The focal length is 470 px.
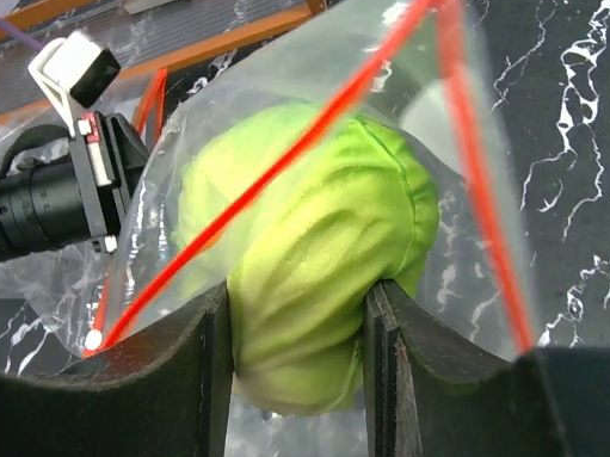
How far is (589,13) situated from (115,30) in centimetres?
49.9

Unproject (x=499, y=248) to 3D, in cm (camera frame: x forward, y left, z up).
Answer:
(31.3, -13.3, -1.4)

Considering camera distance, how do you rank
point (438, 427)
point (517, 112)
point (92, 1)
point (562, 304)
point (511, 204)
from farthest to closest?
point (92, 1) > point (517, 112) > point (511, 204) > point (562, 304) > point (438, 427)

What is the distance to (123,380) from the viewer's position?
62 millimetres

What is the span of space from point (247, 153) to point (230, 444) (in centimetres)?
26.1

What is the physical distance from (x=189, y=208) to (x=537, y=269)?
0.812ft

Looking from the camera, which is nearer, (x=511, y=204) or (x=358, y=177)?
(x=358, y=177)

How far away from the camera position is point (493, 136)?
346mm

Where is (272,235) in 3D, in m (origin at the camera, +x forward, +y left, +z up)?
(0.120, 0.008, -0.002)

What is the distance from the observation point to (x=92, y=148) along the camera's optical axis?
31.5 centimetres

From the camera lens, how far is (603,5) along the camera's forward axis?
0.36m

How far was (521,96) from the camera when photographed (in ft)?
1.15

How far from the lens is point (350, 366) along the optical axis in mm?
135

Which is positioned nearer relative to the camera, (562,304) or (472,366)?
(472,366)

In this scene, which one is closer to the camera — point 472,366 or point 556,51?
point 472,366

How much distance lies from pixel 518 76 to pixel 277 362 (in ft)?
1.08

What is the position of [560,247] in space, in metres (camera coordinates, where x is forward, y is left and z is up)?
(0.300, -0.169, -0.013)

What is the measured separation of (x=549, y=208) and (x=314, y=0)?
0.27 meters

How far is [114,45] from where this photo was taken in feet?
1.80

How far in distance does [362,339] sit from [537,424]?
0.09 metres

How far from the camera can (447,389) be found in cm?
6.1

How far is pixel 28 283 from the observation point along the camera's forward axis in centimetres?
44.6

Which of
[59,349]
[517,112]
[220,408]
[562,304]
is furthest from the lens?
[59,349]
